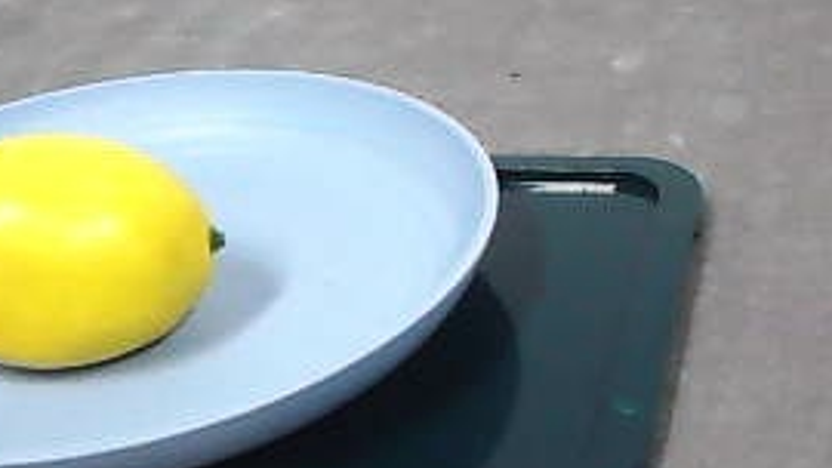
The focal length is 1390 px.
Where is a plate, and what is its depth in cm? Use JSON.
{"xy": [349, 192], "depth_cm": 40.0}
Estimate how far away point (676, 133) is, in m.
0.444
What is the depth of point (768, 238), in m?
0.387
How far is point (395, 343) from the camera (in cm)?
30.9
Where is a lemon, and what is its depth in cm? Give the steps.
Location: (47, 250)
Edge pixels: (44, 133), (44, 367)
Size in the image = 367 − 133 = 234 px
True size ≈ 5.7 cm
Depth = focal length × true size ÷ size in the image = 1390 × 5.7 ÷ 234 = 33.9 cm
